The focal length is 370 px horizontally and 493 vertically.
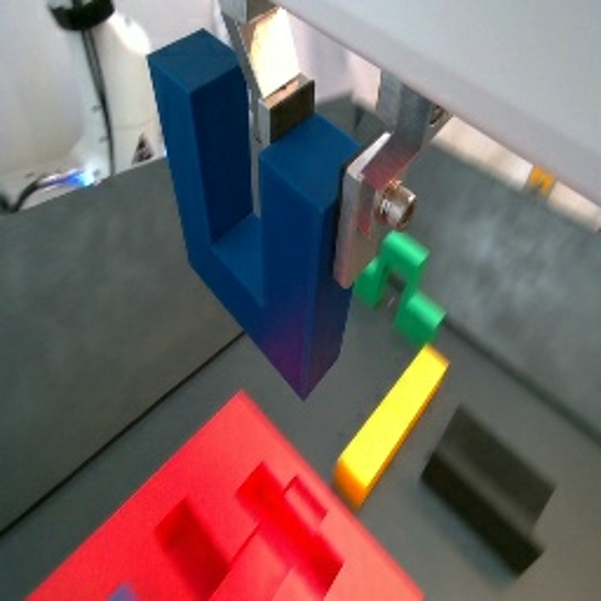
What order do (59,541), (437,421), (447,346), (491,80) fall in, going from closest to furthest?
1. (491,80)
2. (59,541)
3. (437,421)
4. (447,346)

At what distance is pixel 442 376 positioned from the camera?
509 mm

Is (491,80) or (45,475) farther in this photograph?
(45,475)

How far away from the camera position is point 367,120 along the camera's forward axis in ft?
2.401

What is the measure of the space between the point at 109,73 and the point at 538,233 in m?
0.665

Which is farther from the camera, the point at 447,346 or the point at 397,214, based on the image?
the point at 447,346

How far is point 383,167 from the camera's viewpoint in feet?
0.358

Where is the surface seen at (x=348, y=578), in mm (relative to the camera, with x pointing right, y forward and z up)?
(47, 313, -177)

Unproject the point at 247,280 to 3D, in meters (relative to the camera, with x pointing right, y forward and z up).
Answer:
(-0.023, 0.187, 0.009)

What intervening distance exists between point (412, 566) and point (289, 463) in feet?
0.501

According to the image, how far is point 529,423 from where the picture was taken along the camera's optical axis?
20.07 inches

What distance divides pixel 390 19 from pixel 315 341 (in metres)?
0.105

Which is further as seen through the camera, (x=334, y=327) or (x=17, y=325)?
(x=17, y=325)

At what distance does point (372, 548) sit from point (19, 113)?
0.869 metres

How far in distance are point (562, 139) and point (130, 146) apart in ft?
1.938

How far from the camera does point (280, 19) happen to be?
121 mm

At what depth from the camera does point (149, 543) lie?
308mm

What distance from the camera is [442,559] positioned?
0.386 m

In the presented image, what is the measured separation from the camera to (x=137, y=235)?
44.2 centimetres

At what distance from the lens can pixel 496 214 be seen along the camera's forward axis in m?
0.604

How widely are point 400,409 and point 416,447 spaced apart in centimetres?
5.0

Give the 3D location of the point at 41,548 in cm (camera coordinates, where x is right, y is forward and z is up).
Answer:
(-23.8, 34.4, -17.4)

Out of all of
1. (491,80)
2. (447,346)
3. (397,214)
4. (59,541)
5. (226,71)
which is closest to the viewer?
(491,80)
